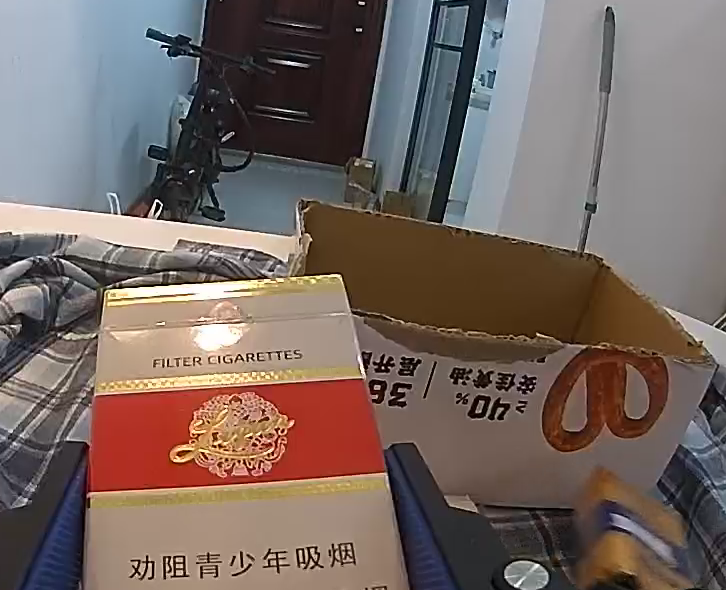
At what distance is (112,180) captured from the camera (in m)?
2.17

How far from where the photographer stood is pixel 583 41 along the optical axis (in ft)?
4.91

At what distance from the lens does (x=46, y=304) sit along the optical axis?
13.08 inches

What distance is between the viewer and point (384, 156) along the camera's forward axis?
3.69 meters

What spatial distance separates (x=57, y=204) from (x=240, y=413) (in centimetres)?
174.9

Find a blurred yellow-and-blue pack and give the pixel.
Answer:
(629, 536)

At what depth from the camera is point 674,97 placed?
5.172ft

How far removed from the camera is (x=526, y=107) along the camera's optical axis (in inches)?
61.26

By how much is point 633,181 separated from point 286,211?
1.94m

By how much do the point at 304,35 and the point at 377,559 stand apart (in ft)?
13.71

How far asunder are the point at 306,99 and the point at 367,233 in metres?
3.92

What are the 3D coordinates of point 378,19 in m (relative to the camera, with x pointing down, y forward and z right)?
(-1.844, 3.868, 0.165)

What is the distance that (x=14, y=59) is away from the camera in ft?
3.73

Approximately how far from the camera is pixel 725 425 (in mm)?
380

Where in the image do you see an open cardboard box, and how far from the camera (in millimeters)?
(499, 371), 257 millimeters

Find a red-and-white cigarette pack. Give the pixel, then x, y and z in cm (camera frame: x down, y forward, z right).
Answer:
(244,481), at (3.3, 10.3, -2.0)

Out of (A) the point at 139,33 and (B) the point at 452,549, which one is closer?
(B) the point at 452,549

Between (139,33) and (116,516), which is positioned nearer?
(116,516)

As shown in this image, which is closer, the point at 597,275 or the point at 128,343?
the point at 128,343

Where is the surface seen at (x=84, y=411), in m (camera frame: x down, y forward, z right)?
(0.057, 0.268, -0.131)
